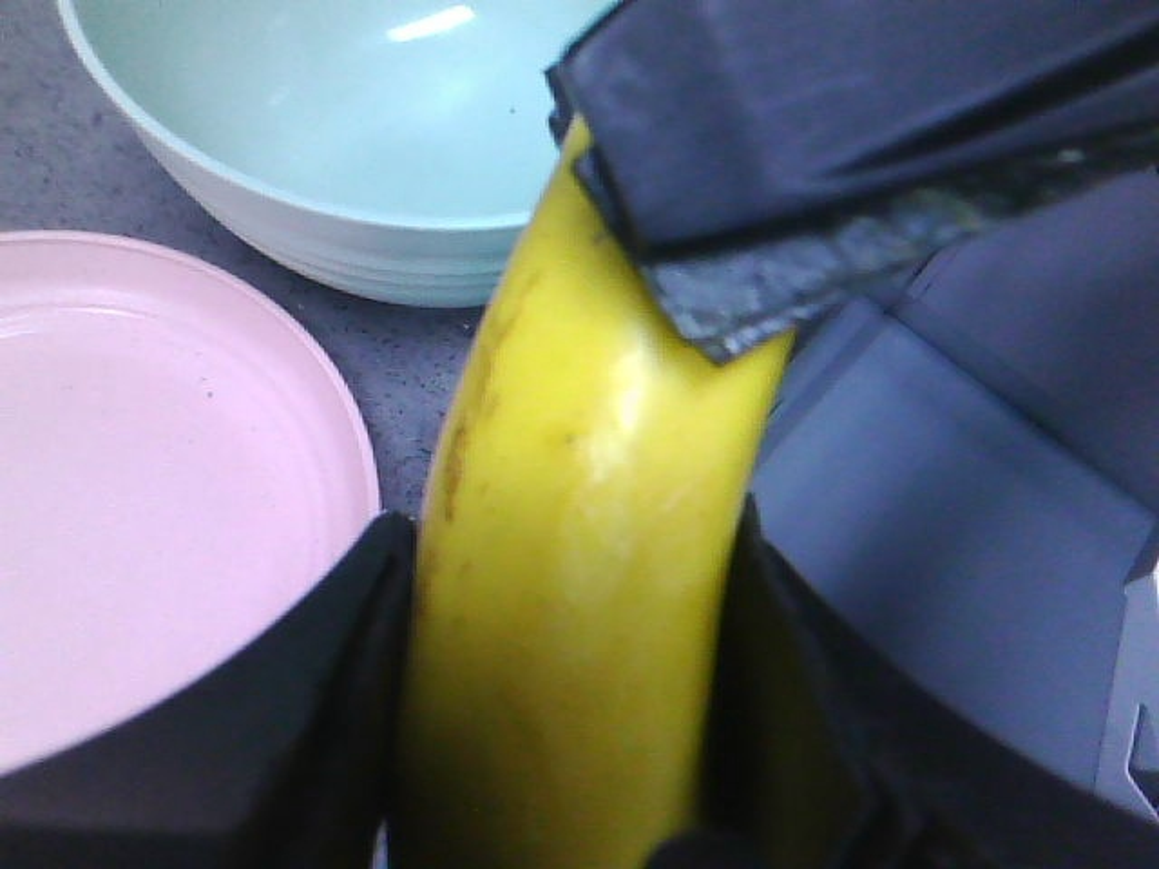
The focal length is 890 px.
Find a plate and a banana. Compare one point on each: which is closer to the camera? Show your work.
Plate: at (187, 460), depth ≈ 26.8 cm
Banana: at (598, 451), depth ≈ 9.9 cm
Depths: 9.9 < 26.8
Closer: banana
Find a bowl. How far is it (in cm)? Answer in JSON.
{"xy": [364, 136], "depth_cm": 32.6}
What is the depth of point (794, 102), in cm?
8.5
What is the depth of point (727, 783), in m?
0.107
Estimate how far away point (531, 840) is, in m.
0.101
